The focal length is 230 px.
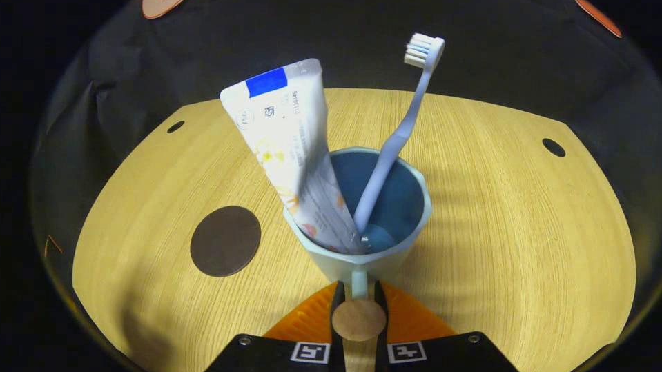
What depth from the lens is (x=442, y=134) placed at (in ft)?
0.936

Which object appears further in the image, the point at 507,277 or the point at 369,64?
the point at 369,64

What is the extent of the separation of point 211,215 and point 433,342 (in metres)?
0.253

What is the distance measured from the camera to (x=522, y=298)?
12.3 centimetres

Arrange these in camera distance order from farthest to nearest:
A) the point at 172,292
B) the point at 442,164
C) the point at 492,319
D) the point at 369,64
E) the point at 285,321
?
the point at 369,64 > the point at 442,164 > the point at 172,292 > the point at 492,319 > the point at 285,321

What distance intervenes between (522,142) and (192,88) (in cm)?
77.9

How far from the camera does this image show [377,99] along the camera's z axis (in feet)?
1.236

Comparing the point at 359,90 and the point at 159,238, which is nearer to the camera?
the point at 159,238

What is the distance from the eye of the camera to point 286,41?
0.364 meters

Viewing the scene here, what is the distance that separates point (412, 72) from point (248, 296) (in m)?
0.465

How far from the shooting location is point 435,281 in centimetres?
15.8

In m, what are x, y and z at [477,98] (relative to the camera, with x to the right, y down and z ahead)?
(0.285, -0.210, 0.358)

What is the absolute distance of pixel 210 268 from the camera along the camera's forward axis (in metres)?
0.192

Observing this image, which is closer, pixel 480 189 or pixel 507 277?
pixel 507 277

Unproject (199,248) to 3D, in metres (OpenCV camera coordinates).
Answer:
(-0.145, 0.072, 0.208)

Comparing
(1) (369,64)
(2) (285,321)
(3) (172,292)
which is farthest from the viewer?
(1) (369,64)

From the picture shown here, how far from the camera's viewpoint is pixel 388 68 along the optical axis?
37.2cm

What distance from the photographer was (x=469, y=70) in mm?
314

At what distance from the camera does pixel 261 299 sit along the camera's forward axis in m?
0.167

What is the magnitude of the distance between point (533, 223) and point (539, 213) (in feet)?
0.073

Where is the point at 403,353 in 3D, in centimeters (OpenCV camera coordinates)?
(2.4, 6.6, 5.6)

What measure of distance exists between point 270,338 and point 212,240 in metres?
0.180

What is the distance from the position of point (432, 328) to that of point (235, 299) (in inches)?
6.67
